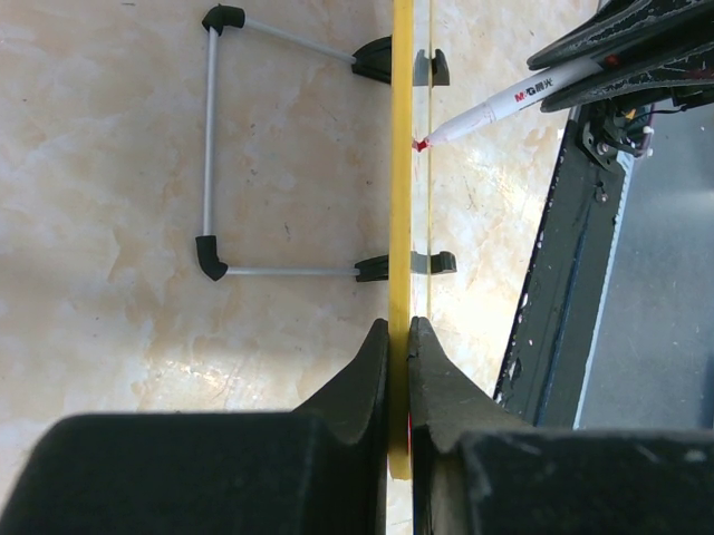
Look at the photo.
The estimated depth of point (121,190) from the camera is 259 mm.
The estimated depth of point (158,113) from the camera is 270 mm.
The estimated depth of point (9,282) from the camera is 232 mm.
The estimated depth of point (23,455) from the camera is 232 mm.
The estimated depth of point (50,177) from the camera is 242 mm.
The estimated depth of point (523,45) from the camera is 453 mm.
